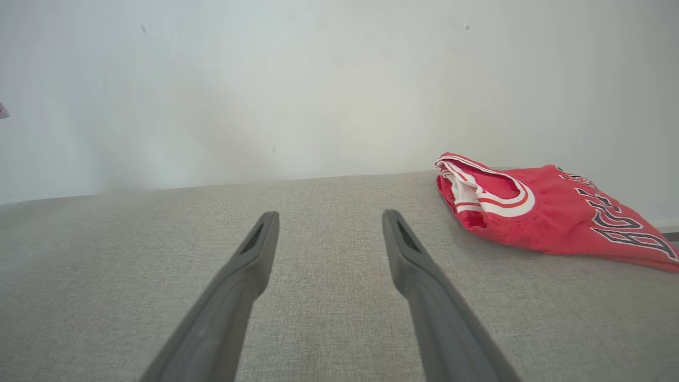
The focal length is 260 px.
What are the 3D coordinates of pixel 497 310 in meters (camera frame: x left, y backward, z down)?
(-0.118, -0.193, 0.075)

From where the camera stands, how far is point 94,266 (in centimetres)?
25.2

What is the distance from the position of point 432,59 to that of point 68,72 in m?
0.70

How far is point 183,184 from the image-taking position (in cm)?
59.8

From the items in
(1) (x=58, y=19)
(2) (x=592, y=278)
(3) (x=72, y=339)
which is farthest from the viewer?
(1) (x=58, y=19)

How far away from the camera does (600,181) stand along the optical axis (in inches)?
22.64

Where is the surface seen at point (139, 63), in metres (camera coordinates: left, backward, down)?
(0.378, -0.476, -0.277)

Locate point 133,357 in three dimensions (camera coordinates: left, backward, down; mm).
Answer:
(144, -175, 102)

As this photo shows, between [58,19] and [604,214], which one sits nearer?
[604,214]

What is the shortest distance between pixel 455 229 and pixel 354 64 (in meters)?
0.36

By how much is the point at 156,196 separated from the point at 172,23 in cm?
31.3

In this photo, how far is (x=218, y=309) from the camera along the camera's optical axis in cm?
6.6

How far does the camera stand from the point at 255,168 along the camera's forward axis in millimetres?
577

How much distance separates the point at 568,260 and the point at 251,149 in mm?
543

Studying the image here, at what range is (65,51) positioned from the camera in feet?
1.52

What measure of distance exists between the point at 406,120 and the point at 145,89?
20.36 inches

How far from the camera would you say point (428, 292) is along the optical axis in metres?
0.07

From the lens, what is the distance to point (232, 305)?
6.9 centimetres

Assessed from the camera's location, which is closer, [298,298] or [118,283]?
[298,298]

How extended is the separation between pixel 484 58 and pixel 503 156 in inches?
8.00

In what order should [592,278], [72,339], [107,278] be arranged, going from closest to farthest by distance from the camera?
[72,339], [592,278], [107,278]

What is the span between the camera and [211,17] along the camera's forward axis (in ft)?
1.45

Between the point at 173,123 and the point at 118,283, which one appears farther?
the point at 173,123
